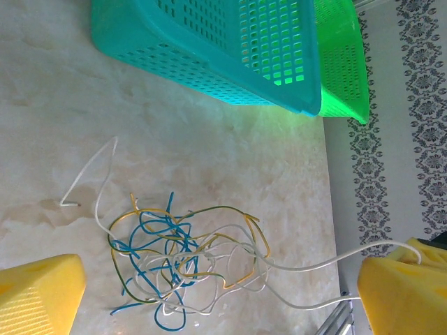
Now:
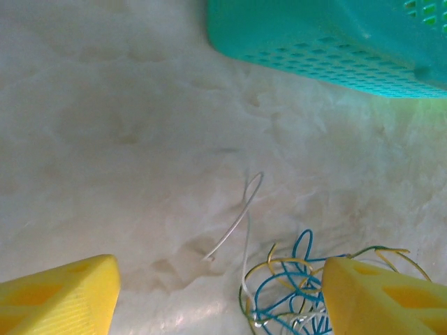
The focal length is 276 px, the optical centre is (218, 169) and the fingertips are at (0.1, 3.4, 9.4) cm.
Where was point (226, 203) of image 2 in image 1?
[105, 162]
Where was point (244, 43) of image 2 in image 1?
[114, 44]
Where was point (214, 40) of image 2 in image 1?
[95, 42]
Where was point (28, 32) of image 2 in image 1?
out of view
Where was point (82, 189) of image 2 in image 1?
out of view
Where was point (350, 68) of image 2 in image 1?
[190, 71]
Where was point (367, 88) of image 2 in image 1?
[214, 94]
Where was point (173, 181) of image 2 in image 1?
[60, 140]
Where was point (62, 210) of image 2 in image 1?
out of view
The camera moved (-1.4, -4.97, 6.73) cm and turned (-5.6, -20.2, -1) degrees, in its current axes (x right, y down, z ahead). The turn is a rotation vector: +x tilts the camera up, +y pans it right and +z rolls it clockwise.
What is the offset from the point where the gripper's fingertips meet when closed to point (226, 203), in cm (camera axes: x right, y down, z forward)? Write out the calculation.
Match in image 1: (105, 162)
Lens distortion: small
Without the rotation = (105, 162) rotated by (5.6, 20.2, 1) degrees = (208, 135)
Shift in y = 135 − 203 = -68 px
Pixels from centre = 135 − 169 = -34 px
Depth = (focal length × move down − pixels from centre × move ahead) ÷ shift = (276 × (-4.97) − (-34) × 6.73) ÷ (-68) = (-1371.72 − (-228.82)) ÷ (-68) = -1142.9 ÷ (-68) = 16.8 cm
Right of the camera = (x − centre x) × depth ÷ focal length = (226 − 218) × 16.8 ÷ 276 = 0.5 cm
Down from the camera = (y − centre y) × depth ÷ focal length = (203 − 169) × 16.8 ÷ 276 = 2.1 cm
From the fingertips = (right, down, depth) − fingertips = (0.5, 2.1, 16.8) − (0.1, 3.4, 9.4) = (0.4, -1.3, 7.4) cm
Would closing now pinch that exact spot? no
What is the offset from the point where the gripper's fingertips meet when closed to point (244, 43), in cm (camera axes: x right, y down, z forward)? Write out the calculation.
Match in image 1: (114, 44)
Lens distortion: small
Without the rotation = (114, 44) rotated by (5.6, 20.2, 1) degrees = (216, 18)
Shift in x = 216 − 244 = -28 px
Pixels from centre = 216 − 218 = -2 px
Depth = (focal length × move right − pixels from centre × move ahead) ÷ shift = (276 × (-1.4) − (-2) × 6.73) ÷ (-28) = (-386.4 − (-13.46)) ÷ (-28) = -372.94 ÷ (-28) = 13.3 cm
Right of the camera = (x − centre x) × depth ÷ focal length = (244 − 218) × 13.3 ÷ 276 = 1.3 cm
Down from the camera = (y − centre y) × depth ÷ focal length = (43 − 169) × 13.3 ÷ 276 = -6.1 cm
From the fingertips = (right, down, depth) − fingertips = (1.3, -6.1, 13.3) − (0.1, 3.4, 9.4) = (1.2, -9.5, 3.9) cm
Would closing now pinch that exact spot? no
